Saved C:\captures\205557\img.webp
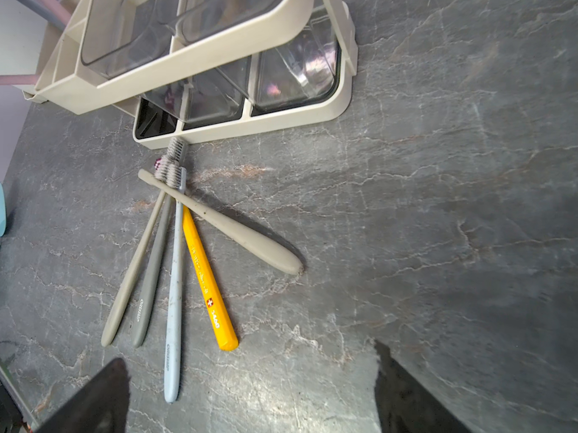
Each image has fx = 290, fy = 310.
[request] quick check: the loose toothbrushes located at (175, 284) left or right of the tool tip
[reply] left
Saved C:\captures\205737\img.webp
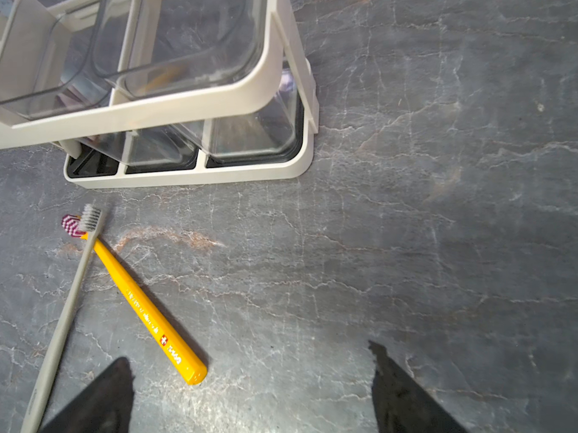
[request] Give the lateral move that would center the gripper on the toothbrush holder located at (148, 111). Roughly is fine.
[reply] left by 49 mm
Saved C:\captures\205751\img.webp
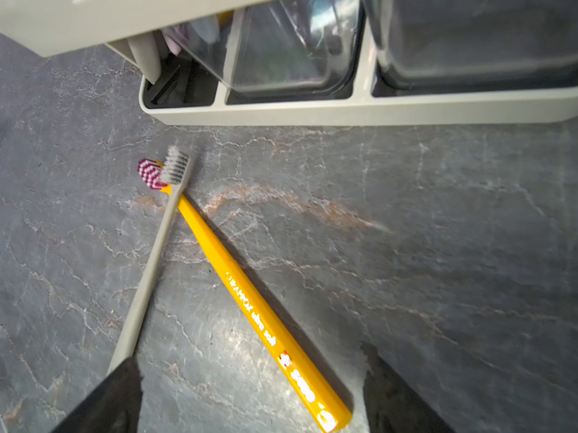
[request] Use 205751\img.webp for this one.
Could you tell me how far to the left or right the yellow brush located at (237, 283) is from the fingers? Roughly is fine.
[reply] left by 8 mm
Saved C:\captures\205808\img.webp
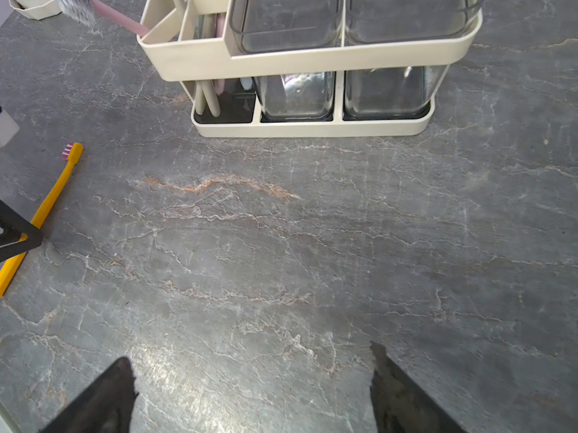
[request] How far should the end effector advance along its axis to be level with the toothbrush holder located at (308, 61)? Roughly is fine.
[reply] 161 mm
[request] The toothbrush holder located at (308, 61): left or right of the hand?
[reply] right
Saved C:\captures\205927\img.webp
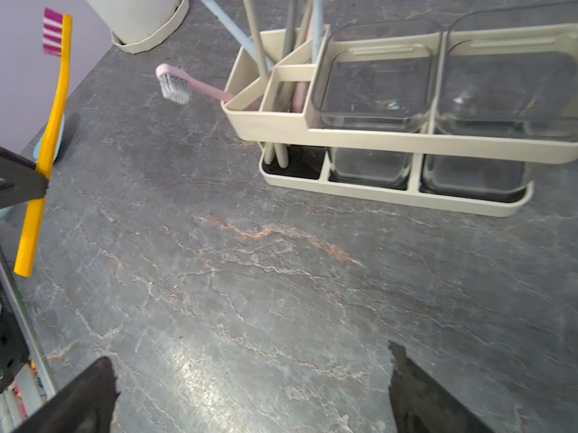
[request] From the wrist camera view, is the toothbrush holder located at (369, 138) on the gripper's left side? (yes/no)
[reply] no
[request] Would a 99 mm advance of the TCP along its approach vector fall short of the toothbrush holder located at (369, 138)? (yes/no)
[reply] yes
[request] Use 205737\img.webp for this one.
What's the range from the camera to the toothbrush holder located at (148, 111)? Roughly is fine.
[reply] 134 mm
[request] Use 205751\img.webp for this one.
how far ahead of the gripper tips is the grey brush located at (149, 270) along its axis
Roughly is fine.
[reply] 87 mm
